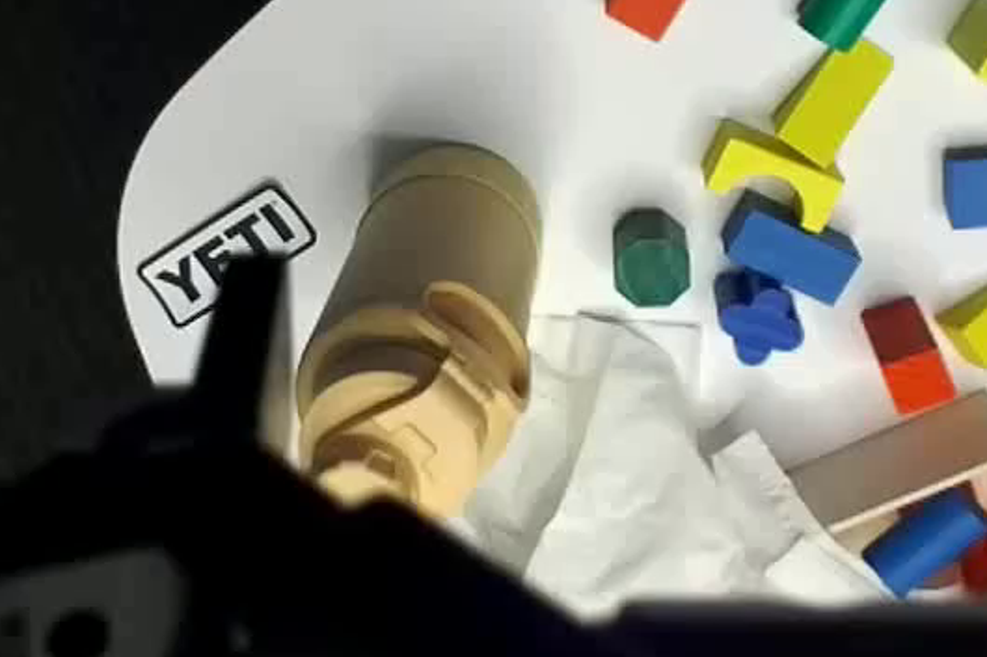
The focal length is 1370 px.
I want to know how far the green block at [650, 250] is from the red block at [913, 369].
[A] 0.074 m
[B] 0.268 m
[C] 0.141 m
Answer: C
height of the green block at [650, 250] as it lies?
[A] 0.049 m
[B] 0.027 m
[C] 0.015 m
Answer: A
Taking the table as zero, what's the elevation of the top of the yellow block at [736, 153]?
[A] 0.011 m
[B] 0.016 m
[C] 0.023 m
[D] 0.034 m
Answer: D
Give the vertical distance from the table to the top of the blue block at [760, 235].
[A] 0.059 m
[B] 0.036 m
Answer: B
